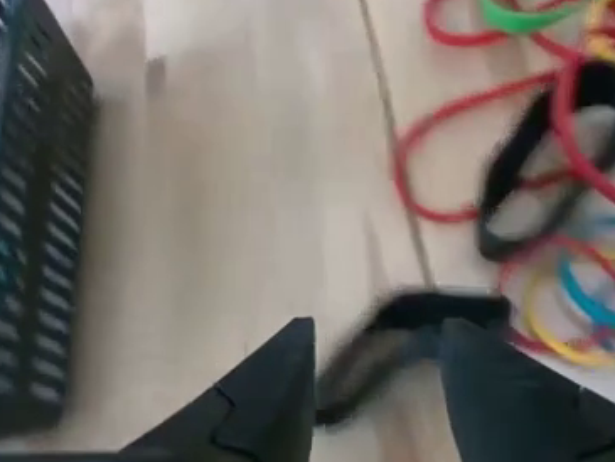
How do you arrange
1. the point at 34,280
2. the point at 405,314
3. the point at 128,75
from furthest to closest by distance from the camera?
the point at 128,75, the point at 34,280, the point at 405,314

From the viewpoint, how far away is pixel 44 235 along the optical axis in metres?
0.164

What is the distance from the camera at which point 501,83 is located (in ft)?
0.542

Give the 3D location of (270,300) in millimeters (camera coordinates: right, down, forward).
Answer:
(-11, 21, 162)

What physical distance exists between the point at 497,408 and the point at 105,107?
7.31 inches

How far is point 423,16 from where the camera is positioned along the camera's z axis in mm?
181

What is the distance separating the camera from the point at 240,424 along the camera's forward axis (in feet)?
0.209

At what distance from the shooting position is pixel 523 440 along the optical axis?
0.226 feet

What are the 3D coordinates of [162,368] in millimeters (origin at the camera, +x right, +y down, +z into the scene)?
(-43, 41, 164)

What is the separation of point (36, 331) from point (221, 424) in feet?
0.367

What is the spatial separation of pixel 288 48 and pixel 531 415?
16.0cm

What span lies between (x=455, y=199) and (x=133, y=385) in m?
0.110

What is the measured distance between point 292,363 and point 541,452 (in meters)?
0.036

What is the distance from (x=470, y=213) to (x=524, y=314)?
32mm

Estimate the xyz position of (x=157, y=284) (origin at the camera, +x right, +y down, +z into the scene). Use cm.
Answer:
(-4.8, 1.7, 17.6)

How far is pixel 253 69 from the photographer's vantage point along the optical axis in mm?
197

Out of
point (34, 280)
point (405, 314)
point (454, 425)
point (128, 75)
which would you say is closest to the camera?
point (454, 425)

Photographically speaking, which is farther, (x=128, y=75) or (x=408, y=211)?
(x=128, y=75)

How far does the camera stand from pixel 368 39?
186mm

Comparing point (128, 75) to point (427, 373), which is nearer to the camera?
point (427, 373)

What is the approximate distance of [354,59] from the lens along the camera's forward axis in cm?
18.5

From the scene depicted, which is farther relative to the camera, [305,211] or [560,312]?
[305,211]

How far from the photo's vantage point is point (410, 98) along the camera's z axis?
0.173 m
